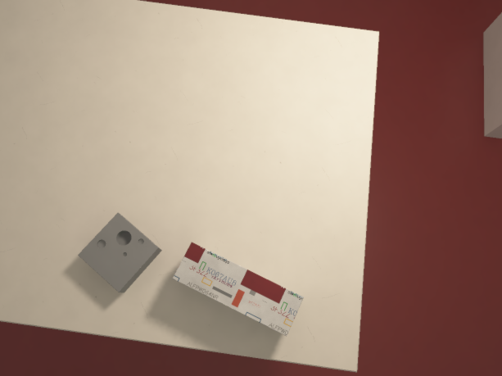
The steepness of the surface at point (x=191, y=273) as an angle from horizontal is 0°.
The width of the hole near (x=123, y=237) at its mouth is 0.03 meters.
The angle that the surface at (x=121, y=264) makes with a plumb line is 90°.
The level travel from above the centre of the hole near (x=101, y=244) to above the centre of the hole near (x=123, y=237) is 0.04 meters.
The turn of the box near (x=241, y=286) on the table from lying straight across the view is 26°.
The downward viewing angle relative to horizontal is 74°.
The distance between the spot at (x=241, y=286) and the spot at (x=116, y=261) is 0.23 meters.
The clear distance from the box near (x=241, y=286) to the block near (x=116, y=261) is 0.05 meters.
